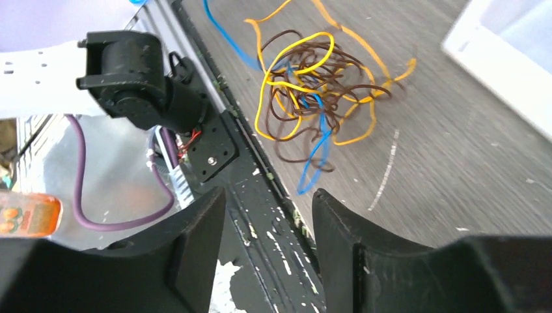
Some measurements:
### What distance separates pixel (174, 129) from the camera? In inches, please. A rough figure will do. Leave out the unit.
14

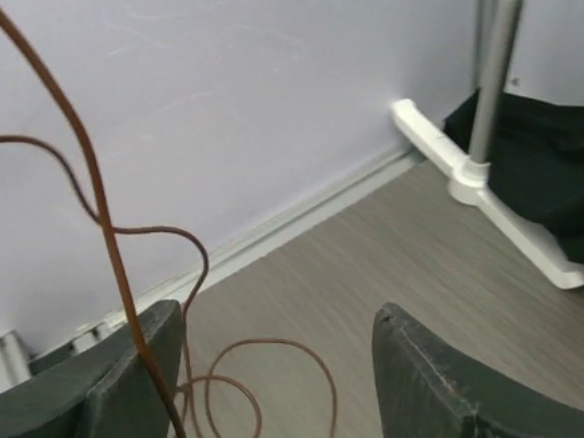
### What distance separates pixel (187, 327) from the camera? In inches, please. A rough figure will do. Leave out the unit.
24

